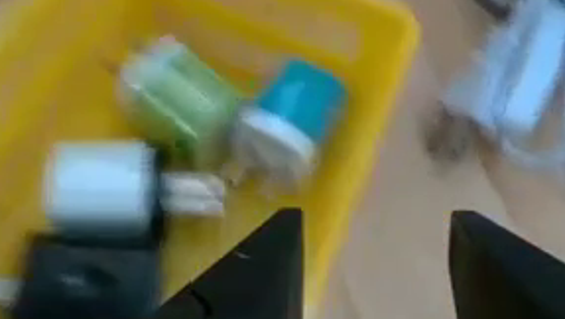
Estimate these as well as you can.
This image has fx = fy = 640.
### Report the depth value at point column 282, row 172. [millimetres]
Approx. 219 millimetres.

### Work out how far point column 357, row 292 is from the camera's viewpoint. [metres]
Approx. 0.220 metres.

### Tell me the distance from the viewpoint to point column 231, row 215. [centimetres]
Approx. 22.4 centimetres.

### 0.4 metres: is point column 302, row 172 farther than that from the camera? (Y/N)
N.

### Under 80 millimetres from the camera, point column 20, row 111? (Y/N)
N.

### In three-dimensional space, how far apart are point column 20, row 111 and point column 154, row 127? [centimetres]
Approx. 4.1 centimetres.

